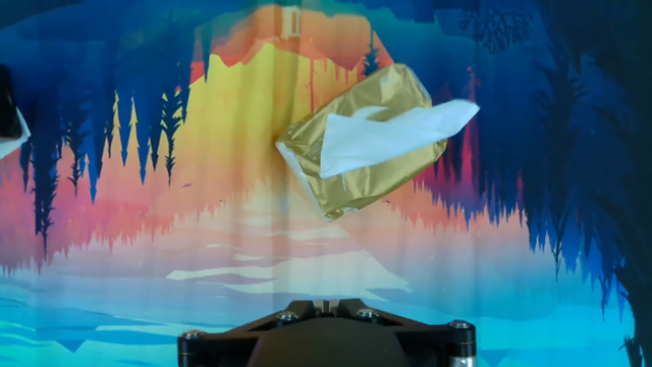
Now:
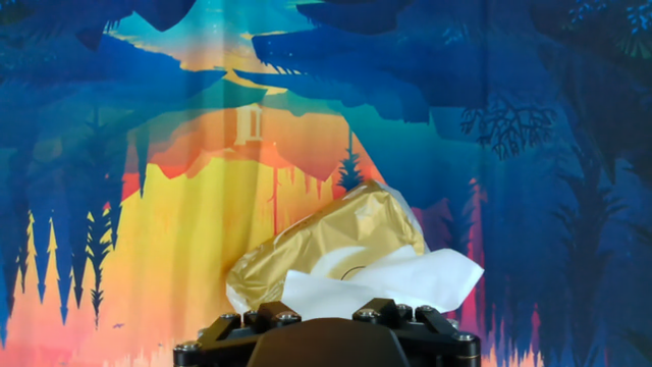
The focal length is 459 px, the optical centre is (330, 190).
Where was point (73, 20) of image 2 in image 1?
out of view
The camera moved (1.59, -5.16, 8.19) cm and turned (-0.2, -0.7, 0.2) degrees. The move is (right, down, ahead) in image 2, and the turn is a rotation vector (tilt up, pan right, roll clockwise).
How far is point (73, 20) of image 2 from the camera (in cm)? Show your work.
Same point in image 1: out of view, so can't triangulate
Estimated depth ~ 34.1 cm
